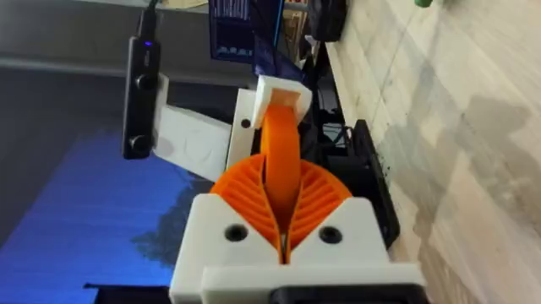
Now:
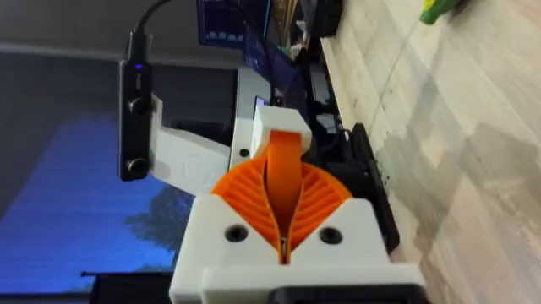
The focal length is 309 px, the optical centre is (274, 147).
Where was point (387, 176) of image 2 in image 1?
[388, 167]
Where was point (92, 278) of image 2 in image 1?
[95, 290]
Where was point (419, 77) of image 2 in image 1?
[417, 62]
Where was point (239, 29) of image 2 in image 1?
[249, 44]
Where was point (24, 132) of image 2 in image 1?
[40, 143]
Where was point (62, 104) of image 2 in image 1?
[77, 117]
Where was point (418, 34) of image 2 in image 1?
[415, 22]
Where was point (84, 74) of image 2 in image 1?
[100, 90]
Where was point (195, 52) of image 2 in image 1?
[208, 70]
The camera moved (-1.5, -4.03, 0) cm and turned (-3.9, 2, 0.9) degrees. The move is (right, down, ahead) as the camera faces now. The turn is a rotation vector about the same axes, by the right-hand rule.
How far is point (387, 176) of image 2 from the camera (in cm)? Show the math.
In image 1: (388, 167)
Lens distortion: small
Corrected for the turn = (388, 167) rotated by (3.9, -2, -0.9) degrees = (376, 144)
Parallax in y = 144 - 176 = -32 px
Pixels from centre = 144 - 147 = -3 px
Depth = (focal length · move down - pixels from centre · move ahead) / parallax = (309 · (-4.03) - (-3) · 0) / (-32) = (-1245.27 - 0) / (-32) = -1245.27 / (-32) = 38.9 cm
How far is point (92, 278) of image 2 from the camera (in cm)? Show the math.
In image 1: (95, 290)
Lens distortion: small
Corrected for the turn = (95, 290) rotated by (3.9, -2, -0.9) degrees = (88, 271)
Parallax in y = 271 - 278 = -7 px, too small to triangulate
Estimated depth ≈ 185.5 cm
